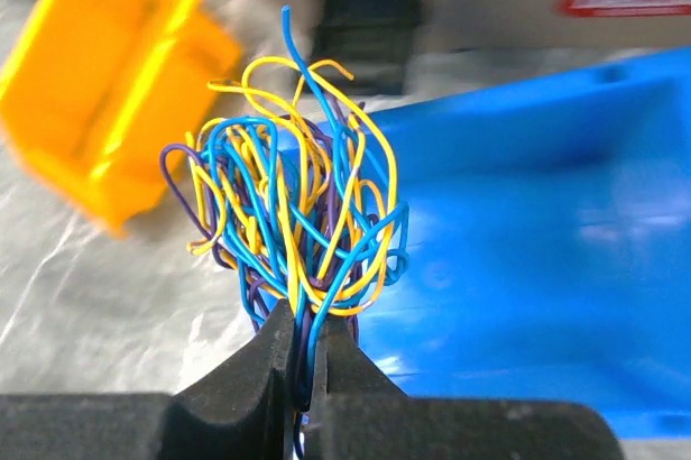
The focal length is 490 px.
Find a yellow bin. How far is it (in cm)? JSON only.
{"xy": [101, 94], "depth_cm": 41.0}
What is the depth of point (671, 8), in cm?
24.0
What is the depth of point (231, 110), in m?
0.378
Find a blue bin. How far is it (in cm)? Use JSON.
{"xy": [577, 295], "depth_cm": 29.6}
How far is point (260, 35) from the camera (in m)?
0.375
